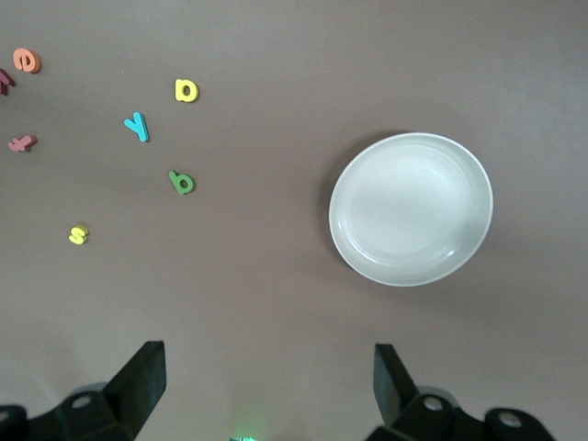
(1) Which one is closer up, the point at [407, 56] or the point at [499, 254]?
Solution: The point at [407, 56] sits closer.
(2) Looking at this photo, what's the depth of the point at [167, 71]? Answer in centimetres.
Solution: The depth is 41.8 cm.
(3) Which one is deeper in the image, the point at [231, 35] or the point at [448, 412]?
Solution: The point at [231, 35].
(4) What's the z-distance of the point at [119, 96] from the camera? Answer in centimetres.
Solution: Looks like 43.2 cm.
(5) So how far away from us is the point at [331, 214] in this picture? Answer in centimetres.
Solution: Roughly 44.4 cm.
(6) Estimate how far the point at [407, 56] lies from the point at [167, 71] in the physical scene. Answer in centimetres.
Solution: ~27.9 cm
